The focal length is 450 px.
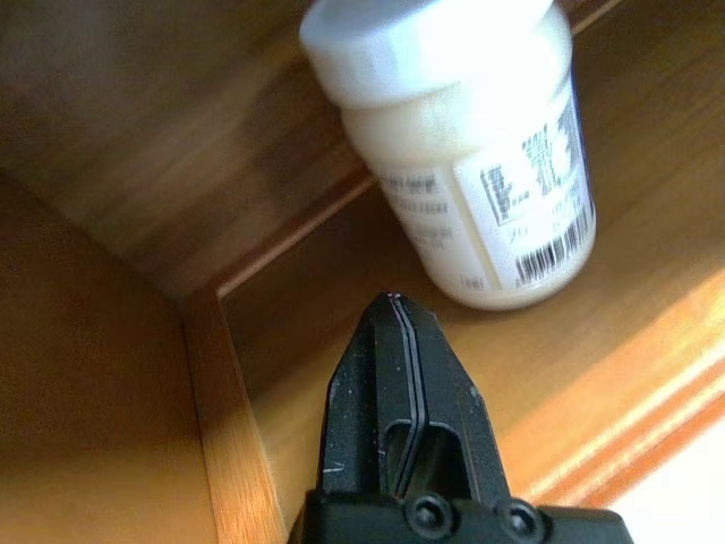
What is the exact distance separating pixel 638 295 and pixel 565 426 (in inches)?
1.56

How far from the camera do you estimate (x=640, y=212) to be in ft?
0.414

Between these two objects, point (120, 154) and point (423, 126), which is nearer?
point (423, 126)

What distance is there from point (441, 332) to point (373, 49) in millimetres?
56

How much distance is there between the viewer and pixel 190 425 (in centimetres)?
14.7

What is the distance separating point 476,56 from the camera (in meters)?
0.081

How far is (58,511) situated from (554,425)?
10.7cm

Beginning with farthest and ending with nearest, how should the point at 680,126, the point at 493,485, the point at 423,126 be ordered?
the point at 680,126, the point at 423,126, the point at 493,485

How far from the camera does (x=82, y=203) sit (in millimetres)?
178

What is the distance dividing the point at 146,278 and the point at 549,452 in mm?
179

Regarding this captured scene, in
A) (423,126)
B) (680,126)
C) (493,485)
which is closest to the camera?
(493,485)

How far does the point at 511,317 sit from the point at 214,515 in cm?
9.9

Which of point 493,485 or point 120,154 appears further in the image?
point 120,154

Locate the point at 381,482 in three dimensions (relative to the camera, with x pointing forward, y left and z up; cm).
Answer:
(6.4, -0.3, -3.0)

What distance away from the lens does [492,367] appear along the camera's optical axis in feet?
0.387

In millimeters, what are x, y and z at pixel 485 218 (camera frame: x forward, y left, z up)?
(104, -29, 13)

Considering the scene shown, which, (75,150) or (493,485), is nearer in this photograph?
(493,485)

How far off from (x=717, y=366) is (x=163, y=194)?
192mm

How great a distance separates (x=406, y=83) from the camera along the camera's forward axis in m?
0.084

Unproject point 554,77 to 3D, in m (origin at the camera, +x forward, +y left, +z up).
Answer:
(0.089, -0.039, 0.040)

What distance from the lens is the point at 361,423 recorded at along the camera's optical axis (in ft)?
0.228

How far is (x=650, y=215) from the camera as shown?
12.4 cm

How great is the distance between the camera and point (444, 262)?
4.66 inches
